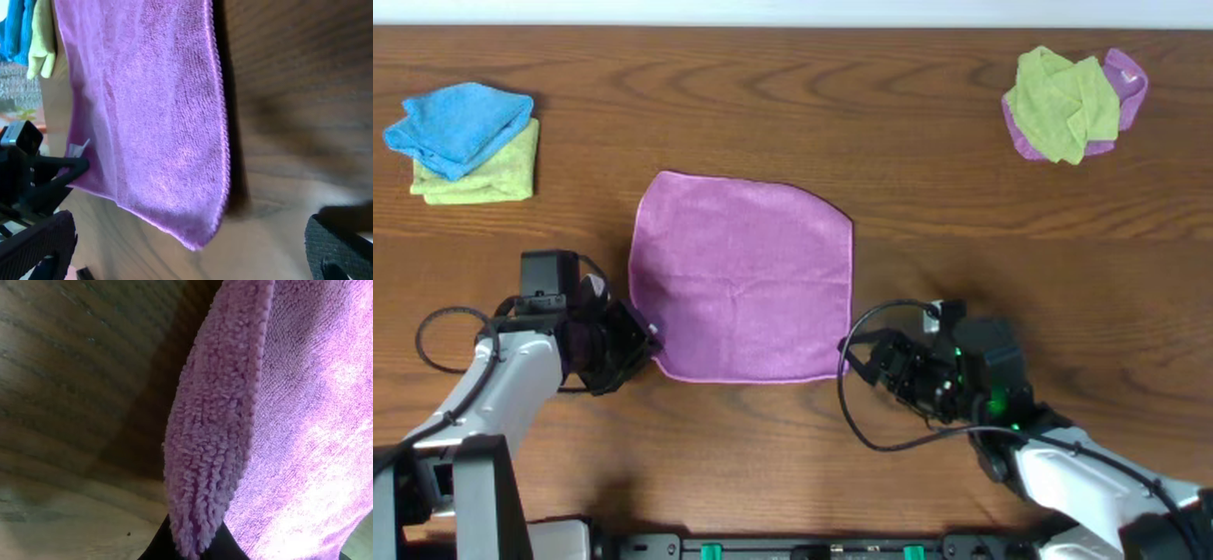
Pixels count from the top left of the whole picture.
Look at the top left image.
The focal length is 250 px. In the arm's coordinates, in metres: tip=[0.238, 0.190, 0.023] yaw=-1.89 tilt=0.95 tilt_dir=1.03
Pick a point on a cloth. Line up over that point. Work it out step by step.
Cloth: at (154, 117)
Where the gripper would land: (255, 202)
Gap right in the picture ~ -0.089 m
Gap up in the picture ~ 0.028 m
Picture right, in the arm's axes = (cos(yaw), sin(yaw)) = (cos(-1.89), sin(-1.89)) = (-0.314, -0.949)
Picture up, in the arm's axes = (-sin(yaw), cos(yaw)) = (0.949, -0.314)
Move = gap right * picture right + gap up * picture up = -0.089 * (-0.314, -0.949) + 0.028 * (0.949, -0.314) = (0.055, 0.076) m
Target = tip + move = (0.238, 0.190) + (0.055, 0.076) = (0.293, 0.266) m
Length of the move = sqrt(0.055**2 + 0.076**2) = 0.094 m
Already lined up (within 0.02 m)? 0.094 >= 0.02, so no
